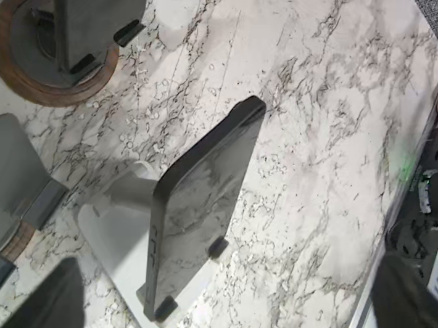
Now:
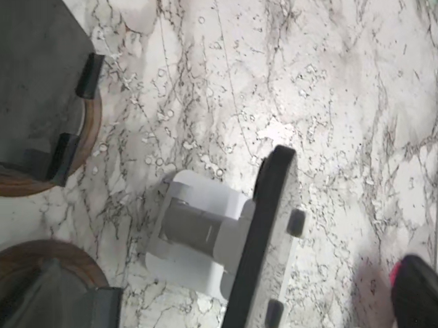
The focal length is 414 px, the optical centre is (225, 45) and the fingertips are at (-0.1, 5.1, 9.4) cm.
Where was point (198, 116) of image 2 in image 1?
[174, 132]
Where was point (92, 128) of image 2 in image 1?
[99, 82]
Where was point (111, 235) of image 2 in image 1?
[65, 173]
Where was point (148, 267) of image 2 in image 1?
[78, 219]
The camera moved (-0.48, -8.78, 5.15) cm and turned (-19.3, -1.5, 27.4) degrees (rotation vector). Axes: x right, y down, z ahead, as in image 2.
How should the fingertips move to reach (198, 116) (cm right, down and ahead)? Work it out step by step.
Match in image 1: (174, 132)
Lens distortion: small
Corrected for the turn = (174, 132) rotated by (19.3, 1.5, -27.4) degrees = (198, 7)
Parallax in y = 7 - 116 = -109 px
Pixels from centre = 7 - 45 = -38 px
Depth = (focal length * move down - pixels from centre * move ahead) / parallax = (414 * (-8.78) - (-38) * 5.15) / (-109) = (-3634.92 - (-195.7)) / (-109) = -3439.22 / (-109) = 31.6 cm
Right of the camera: about -2.1 cm
Down from the camera: about 5.1 cm
Offset = (right, down, depth) - fingertips = (-2.1, 5.1, 31.6) - (-0.1, 5.1, 9.4) = (-2.0, 0.0, 22.2) cm
Is that point where the fingertips would close? no
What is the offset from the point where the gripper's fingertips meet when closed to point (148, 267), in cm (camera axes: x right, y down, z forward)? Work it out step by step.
Match in image 1: (78, 219)
Lens distortion: small
Corrected for the turn = (78, 219) rotated by (19.3, 1.5, -27.4) degrees = (159, 114)
Parallax in y = 114 - 267 = -153 px
Pixels from centre = 114 - 45 = 69 px
Depth = (focal length * move down - pixels from centre * move ahead) / parallax = (414 * (-8.78) - 69 * 5.15) / (-153) = (-3634.92 - 355.35) / (-153) = -3990.27 / (-153) = 26.1 cm
Right of the camera: about -4.8 cm
Down from the camera: about 13.2 cm
Offset = (right, down, depth) - fingertips = (-4.8, 13.2, 26.1) - (-0.1, 5.1, 9.4) = (-4.7, 8.1, 16.7) cm
Is that point where the fingertips would close? no
